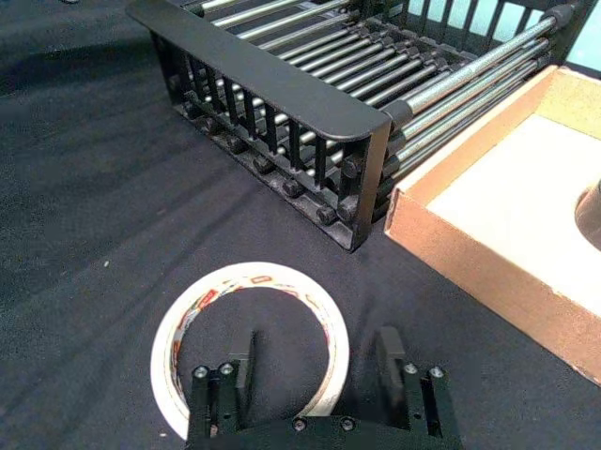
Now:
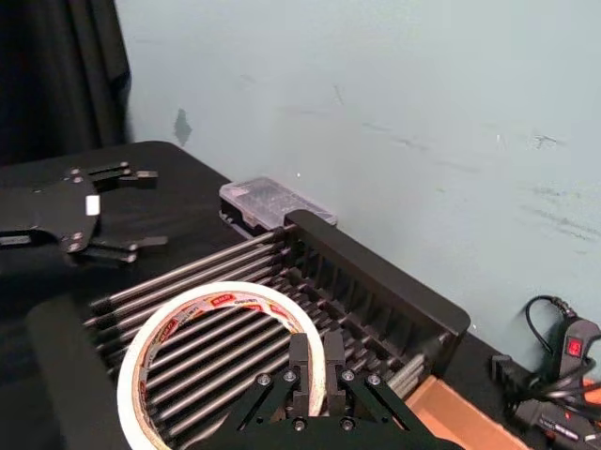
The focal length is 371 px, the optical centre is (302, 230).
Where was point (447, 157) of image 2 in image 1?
out of view
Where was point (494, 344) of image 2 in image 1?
out of view
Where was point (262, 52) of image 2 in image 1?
out of view
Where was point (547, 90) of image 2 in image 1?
out of view
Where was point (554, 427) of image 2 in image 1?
out of view
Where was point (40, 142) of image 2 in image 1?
out of view
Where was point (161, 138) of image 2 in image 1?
out of view
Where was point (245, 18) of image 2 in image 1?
out of view
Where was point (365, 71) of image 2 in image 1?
out of view
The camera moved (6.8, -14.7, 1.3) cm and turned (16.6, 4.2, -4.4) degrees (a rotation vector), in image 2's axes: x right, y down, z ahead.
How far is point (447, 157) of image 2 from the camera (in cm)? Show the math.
Same point in image 1: out of view, so can't triangulate
Estimated depth: about 36.1 cm
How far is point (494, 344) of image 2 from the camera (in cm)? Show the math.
Same point in image 1: out of view, so can't triangulate
Estimated depth: about 38.8 cm
